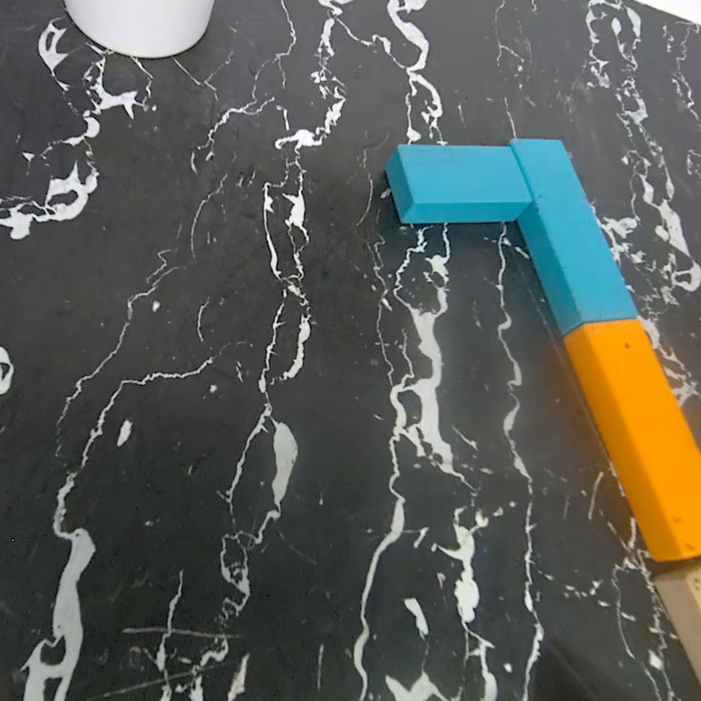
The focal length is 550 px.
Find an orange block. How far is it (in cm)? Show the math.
Position in the image: (668, 484)
Edges: (611, 457), (686, 423)
Size in pixels = sqrt((686 - 611)^2 + (457 - 423)^2) = 82 px
True size ≈ 3.1 cm
Distance = focal length * true size / size in pixels = 550 * 3.1 / 82 = 20.8 cm
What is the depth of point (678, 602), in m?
0.190
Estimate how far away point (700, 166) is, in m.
0.297
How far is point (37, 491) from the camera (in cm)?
16.9
